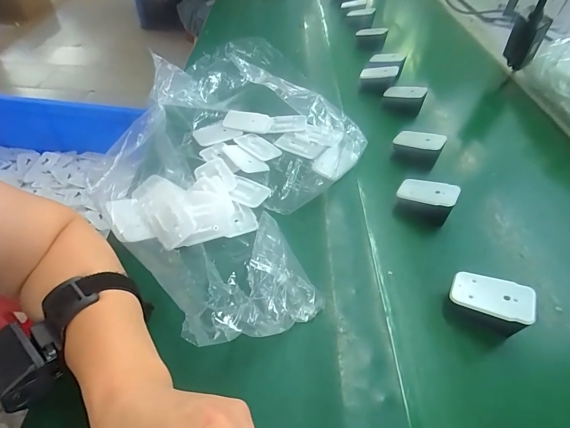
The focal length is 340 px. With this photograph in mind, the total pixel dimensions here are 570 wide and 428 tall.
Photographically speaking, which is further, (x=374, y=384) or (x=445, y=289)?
(x=445, y=289)

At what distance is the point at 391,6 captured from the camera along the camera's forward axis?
3.097 ft

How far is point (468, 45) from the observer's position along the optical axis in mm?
897

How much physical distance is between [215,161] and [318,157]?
14.2 cm

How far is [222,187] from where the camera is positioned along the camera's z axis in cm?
41.0

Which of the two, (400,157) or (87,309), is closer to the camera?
(87,309)

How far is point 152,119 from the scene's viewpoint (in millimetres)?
380

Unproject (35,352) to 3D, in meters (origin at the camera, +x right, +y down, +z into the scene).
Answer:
(-0.173, 0.096, 0.233)

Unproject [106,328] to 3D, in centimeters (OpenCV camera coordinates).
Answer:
(-12.7, 8.2, 24.0)

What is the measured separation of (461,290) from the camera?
329mm

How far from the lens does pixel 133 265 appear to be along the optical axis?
0.331m

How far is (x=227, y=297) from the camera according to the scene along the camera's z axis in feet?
1.021

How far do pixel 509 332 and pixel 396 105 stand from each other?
15.68 inches

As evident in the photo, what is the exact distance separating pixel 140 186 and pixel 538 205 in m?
0.571

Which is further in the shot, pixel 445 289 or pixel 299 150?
pixel 299 150

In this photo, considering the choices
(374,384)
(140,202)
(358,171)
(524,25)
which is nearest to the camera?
(374,384)

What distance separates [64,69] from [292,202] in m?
2.105

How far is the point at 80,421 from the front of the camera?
0.256 metres

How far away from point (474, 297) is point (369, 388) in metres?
0.134

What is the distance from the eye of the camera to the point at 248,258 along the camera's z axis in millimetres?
359

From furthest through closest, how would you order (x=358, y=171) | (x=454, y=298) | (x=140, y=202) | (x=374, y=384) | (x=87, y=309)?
(x=358, y=171) > (x=140, y=202) > (x=454, y=298) > (x=374, y=384) > (x=87, y=309)

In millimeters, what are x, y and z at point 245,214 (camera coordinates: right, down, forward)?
(-47, 0, 403)

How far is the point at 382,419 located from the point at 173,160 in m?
0.368
